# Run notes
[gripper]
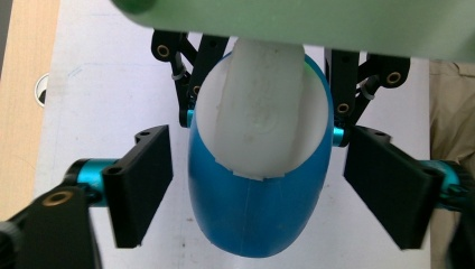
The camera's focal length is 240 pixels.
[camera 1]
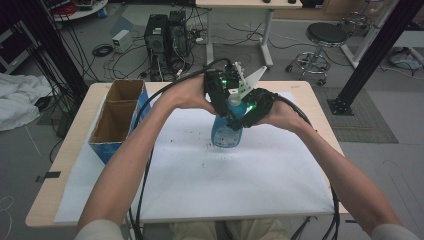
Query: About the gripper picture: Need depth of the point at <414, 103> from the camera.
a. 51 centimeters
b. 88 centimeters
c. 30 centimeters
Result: c.
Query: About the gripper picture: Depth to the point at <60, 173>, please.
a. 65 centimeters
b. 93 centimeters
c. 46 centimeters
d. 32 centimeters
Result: d.
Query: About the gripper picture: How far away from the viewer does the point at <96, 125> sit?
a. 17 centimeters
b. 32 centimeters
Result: b.
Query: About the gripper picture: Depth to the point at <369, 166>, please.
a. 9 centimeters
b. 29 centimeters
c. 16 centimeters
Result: a.
